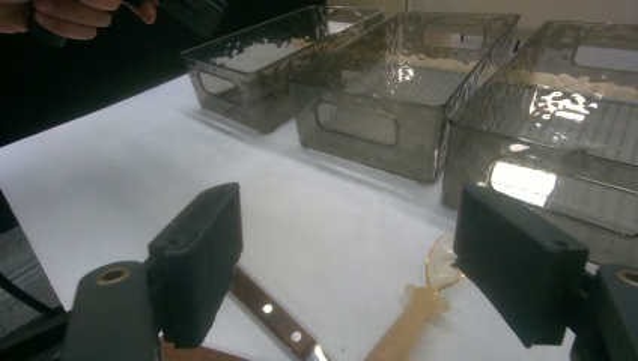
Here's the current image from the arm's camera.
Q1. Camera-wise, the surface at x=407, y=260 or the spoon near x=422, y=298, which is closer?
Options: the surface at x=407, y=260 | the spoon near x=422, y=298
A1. the spoon near x=422, y=298

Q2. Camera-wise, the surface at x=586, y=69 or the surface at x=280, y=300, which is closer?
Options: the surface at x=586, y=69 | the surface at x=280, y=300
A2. the surface at x=280, y=300

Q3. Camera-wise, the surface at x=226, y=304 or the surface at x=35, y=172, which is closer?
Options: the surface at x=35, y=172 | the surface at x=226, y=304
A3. the surface at x=226, y=304

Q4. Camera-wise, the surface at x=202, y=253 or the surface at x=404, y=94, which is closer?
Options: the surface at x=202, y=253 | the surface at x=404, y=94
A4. the surface at x=202, y=253

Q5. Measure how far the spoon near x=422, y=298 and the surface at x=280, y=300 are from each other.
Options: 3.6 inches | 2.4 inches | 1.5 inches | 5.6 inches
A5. 3.6 inches

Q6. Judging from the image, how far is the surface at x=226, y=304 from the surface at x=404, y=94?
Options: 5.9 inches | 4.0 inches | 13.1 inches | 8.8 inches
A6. 13.1 inches

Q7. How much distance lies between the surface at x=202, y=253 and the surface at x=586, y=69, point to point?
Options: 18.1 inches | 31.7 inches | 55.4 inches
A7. 18.1 inches

